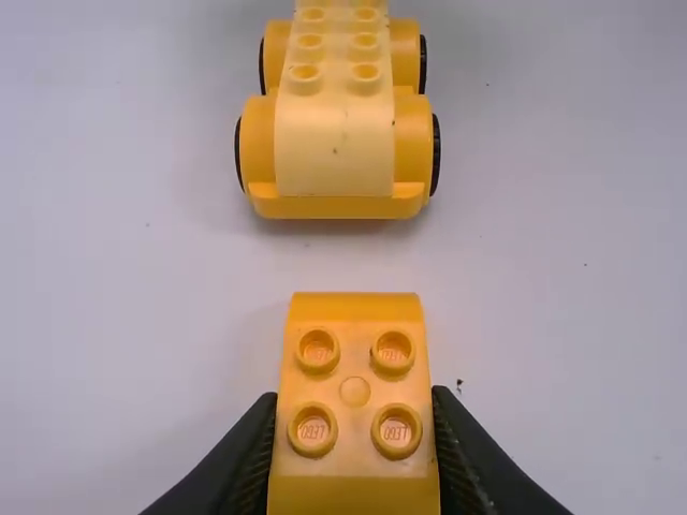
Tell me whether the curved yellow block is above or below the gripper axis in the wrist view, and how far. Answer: up 11 mm
